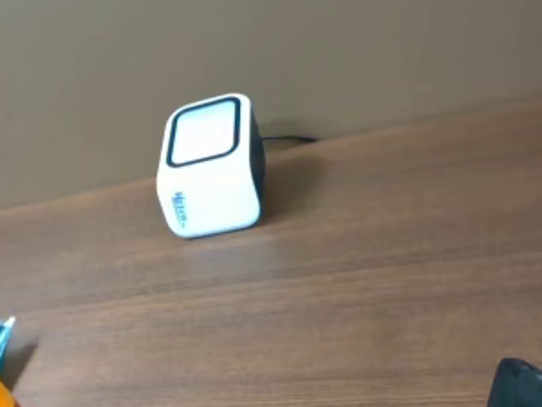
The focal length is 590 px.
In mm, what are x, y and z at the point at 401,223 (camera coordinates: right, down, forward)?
(100, 15, 469)

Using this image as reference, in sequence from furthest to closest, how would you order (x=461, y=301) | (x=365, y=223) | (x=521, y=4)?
(x=521, y=4) → (x=365, y=223) → (x=461, y=301)

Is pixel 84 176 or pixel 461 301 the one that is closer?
pixel 461 301

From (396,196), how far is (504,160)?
93mm

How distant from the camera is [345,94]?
612 millimetres

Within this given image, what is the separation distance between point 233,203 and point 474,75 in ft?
0.885

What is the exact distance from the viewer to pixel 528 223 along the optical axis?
0.427 meters

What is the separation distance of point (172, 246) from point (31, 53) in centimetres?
29.2

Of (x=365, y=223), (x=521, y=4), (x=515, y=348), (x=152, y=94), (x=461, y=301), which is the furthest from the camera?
(x=152, y=94)

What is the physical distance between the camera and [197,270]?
0.493m

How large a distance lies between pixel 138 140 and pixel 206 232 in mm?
197

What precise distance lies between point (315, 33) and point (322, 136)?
11.3 cm

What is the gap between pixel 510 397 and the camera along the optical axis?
95mm

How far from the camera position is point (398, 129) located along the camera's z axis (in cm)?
61.4

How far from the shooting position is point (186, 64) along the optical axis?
2.018 ft

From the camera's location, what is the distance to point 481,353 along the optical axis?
339 millimetres

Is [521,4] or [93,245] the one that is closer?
[521,4]

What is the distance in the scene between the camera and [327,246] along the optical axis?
46.9cm

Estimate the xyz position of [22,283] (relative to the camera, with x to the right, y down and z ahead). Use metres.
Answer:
(-0.245, 0.079, 0.560)

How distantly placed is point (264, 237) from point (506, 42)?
294 millimetres

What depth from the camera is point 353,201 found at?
516mm

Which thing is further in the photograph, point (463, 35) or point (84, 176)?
point (84, 176)

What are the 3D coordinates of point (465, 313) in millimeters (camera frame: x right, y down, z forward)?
(115, 65, 369)
